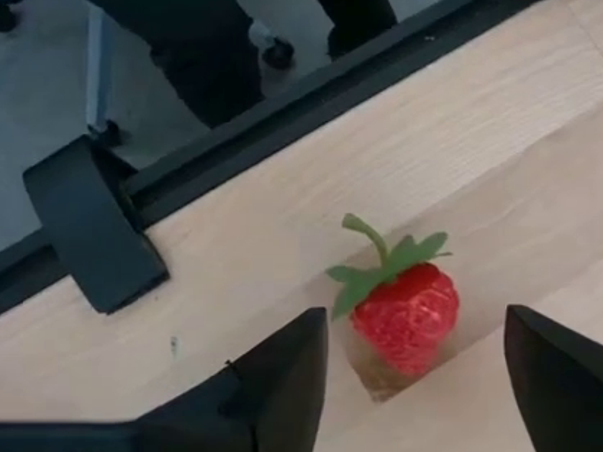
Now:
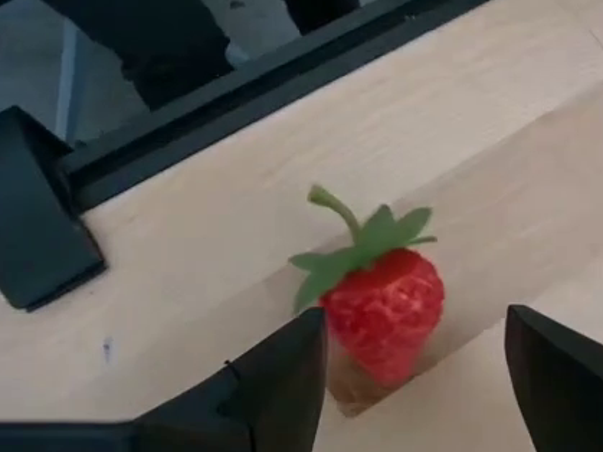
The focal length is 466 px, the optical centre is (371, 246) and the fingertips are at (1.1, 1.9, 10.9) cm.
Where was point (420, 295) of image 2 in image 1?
[438, 306]
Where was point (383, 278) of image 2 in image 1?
[406, 292]
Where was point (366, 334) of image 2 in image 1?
[391, 338]
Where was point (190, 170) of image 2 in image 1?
[236, 188]
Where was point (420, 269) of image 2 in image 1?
[438, 283]
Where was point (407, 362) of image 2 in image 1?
[427, 359]
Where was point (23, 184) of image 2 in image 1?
[98, 207]
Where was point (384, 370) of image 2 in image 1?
[407, 366]
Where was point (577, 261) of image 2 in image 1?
[580, 264]
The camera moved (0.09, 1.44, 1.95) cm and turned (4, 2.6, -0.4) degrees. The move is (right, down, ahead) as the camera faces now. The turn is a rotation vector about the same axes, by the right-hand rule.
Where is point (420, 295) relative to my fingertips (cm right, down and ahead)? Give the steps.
In image 1: (438, 306)
Lens distortion: small
With the camera's turn undone = (438, 306) rotated by (-4, -2.6, 0.4) degrees = (417, 339)
Disparity in y = 339 - 295 = 44 px
Pixels from centre = 339 - 246 = 93 px
Depth = (focal length · move down - pixels from centre · move ahead) / disparity = (466 · 1.44 - 93 · 1.95) / 44 = (671.04 - 181.35) / 44 = 489.69 / 44 = 11.1 cm
Right of the camera = (x - centre x) · depth / focal length = (420 - 371) · 11.1 / 466 = 1.2 cm
Down from the camera = (y - centre y) · depth / focal length = (295 - 246) · 11.1 / 466 = 1.2 cm
From the fingertips = (right, down, depth) - fingertips = (1.2, 1.2, 11.1) - (1.1, 1.9, 10.9) = (0.1, -0.7, 0.2) cm
Would closing now pinch that exact spot? yes
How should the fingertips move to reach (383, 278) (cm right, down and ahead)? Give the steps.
In image 1: (406, 292)
Lens distortion: small
With the camera's turn undone = (406, 292) rotated by (-4, -2.6, 0.4) degrees = (385, 325)
Disparity in y = 325 - 278 = 47 px
Pixels from centre = 325 - 246 = 79 px
Depth = (focal length · move down - pixels from centre · move ahead) / disparity = (466 · 1.44 - 79 · 1.95) / 47 = (671.04 - 154.05) / 47 = 516.99 / 47 = 11.0 cm
Right of the camera = (x - centre x) · depth / focal length = (383 - 371) · 11.0 / 466 = 0.3 cm
Down from the camera = (y - centre y) · depth / focal length = (278 - 246) · 11.0 / 466 = 0.8 cm
From the fingertips = (right, down, depth) - fingertips = (0.3, 0.8, 11.0) - (1.1, 1.9, 10.9) = (-0.8, -1.1, 0.1) cm
Would closing now pinch that exact spot? yes
